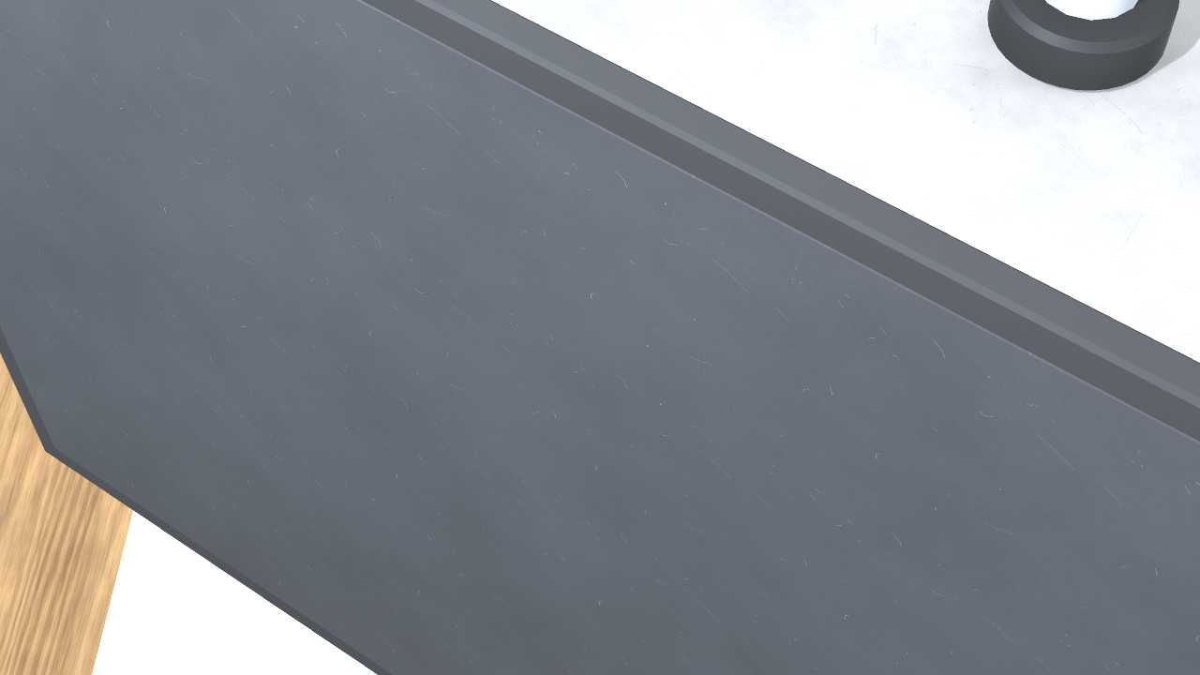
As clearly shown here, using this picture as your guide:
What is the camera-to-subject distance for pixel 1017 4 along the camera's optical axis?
39.45 inches

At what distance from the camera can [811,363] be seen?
37.1 cm

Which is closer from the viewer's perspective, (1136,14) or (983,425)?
(983,425)

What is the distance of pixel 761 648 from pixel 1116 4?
1.998 ft

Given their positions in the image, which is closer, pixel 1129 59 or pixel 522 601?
pixel 522 601

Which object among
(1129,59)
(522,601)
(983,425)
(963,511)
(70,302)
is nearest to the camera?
(983,425)

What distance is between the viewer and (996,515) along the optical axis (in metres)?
0.369

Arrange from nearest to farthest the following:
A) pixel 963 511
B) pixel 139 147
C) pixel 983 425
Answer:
pixel 983 425, pixel 963 511, pixel 139 147

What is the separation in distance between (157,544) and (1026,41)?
49.3 cm

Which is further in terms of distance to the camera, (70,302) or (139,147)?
(70,302)

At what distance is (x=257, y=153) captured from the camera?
1.473 feet

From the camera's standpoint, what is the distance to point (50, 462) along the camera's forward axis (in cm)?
164.6

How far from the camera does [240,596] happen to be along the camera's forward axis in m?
0.853

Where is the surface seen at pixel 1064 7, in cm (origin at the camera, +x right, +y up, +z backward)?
(23.3, 16.6, -99.5)

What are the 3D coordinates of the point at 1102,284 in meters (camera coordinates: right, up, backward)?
(0.240, 0.025, -0.944)

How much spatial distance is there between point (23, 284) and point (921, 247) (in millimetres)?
362

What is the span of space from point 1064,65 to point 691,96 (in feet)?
0.618

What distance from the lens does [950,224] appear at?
3.168 ft

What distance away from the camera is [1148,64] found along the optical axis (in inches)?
39.73

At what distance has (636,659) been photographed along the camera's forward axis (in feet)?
1.722

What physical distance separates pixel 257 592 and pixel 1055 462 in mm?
405

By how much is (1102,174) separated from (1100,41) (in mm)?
67

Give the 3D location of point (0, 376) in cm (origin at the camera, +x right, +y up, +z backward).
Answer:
(-51.3, -3.3, -169.7)
